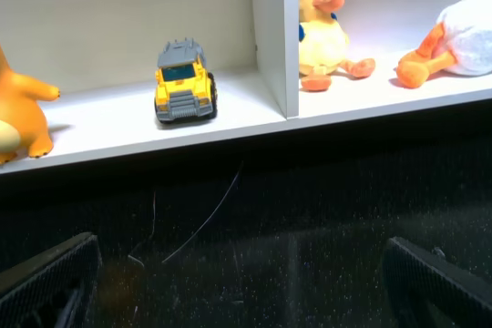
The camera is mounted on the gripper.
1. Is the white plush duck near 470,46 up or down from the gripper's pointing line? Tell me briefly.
Go up.
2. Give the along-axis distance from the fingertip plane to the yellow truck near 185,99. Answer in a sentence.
The fingertips would draw level with the yellow truck near 185,99 after a forward move of 21.5 cm.
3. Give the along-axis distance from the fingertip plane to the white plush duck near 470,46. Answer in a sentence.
The fingertips would draw level with the white plush duck near 470,46 after a forward move of 25.2 cm.
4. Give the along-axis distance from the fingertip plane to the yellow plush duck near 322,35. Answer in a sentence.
The fingertips would draw level with the yellow plush duck near 322,35 after a forward move of 30.7 cm.
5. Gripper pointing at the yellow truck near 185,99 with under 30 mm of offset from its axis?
No
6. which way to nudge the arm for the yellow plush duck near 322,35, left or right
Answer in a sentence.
In the photo, the yellow plush duck near 322,35 is found to the right of the gripper.
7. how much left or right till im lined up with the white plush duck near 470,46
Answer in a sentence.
Seen from the wrist camera, the white plush duck near 470,46 is offset from the fingertips by 22.6 cm to the right.
